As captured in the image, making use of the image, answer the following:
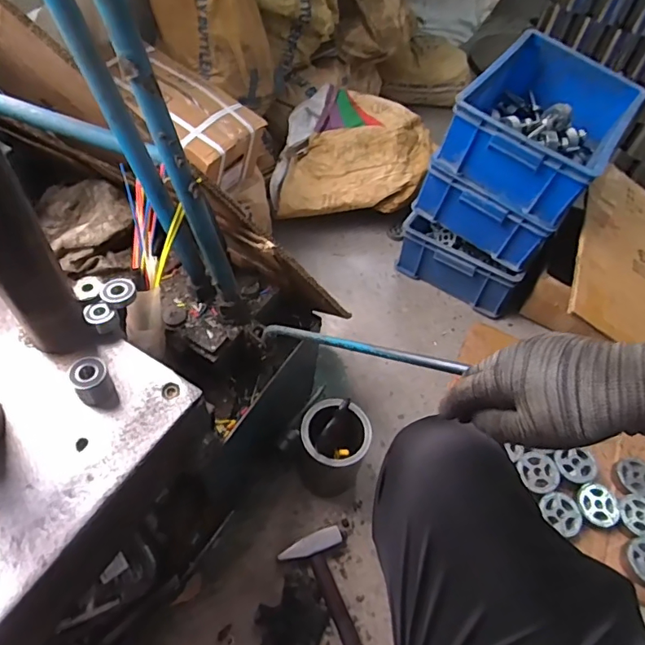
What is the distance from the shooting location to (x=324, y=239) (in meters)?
1.40

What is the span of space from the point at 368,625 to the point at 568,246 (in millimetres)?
844

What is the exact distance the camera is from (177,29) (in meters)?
1.15

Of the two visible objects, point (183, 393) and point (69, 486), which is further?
point (183, 393)

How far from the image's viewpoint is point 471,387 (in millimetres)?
400

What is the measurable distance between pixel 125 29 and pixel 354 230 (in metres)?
1.02

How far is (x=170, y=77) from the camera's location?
3.517 ft

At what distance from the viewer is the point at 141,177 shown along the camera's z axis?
23.32 inches

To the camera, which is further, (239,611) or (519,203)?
(519,203)

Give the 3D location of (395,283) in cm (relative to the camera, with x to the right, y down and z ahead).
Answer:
(19.0, -10.1, 130.5)

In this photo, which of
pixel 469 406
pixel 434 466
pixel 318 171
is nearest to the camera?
pixel 469 406

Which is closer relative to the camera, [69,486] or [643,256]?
[69,486]

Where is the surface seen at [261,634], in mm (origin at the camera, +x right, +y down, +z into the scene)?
(-100, 506, 815)

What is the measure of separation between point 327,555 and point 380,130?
1044 mm

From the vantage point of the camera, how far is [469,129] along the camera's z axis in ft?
3.21

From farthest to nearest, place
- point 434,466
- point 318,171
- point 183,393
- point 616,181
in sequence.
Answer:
1. point 318,171
2. point 616,181
3. point 183,393
4. point 434,466

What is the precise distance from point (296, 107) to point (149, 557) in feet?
3.88

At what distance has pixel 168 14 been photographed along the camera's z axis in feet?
3.71

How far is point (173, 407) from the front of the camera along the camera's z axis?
1.824 ft

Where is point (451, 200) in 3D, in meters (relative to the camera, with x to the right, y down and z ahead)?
(0.288, -0.271, 1.119)

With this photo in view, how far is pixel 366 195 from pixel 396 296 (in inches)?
11.04

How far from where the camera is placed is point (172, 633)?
805 mm

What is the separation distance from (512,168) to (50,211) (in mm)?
866
